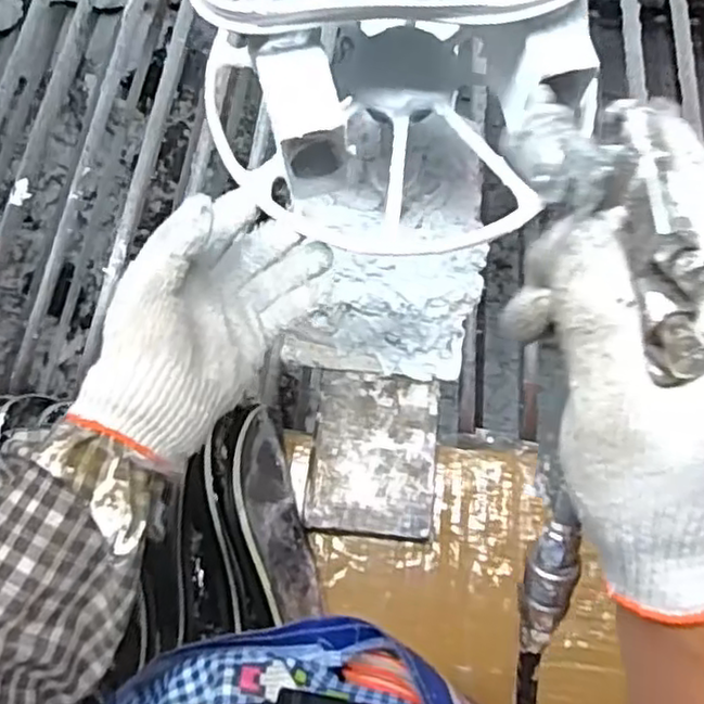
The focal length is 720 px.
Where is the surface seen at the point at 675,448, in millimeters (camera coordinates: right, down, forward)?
(105, 28, 235)

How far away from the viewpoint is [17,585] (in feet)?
1.259

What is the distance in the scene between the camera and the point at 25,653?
388mm

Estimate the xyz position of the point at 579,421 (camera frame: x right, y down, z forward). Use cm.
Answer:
(7.7, 2.1, 24.5)

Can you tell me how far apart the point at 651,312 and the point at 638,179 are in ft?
0.147

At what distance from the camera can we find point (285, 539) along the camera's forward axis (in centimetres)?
62.6

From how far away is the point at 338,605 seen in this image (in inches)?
25.48

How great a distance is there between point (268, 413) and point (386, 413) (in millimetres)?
105

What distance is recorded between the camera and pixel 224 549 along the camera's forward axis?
582 mm

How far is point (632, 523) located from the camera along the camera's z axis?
0.251m

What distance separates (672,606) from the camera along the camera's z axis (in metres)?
0.268

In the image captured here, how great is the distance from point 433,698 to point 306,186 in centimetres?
31.8

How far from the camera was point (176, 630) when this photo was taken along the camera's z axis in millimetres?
552

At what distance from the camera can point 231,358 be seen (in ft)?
1.431

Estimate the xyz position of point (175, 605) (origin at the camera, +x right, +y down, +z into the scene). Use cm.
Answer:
(-12.4, 17.3, 55.5)
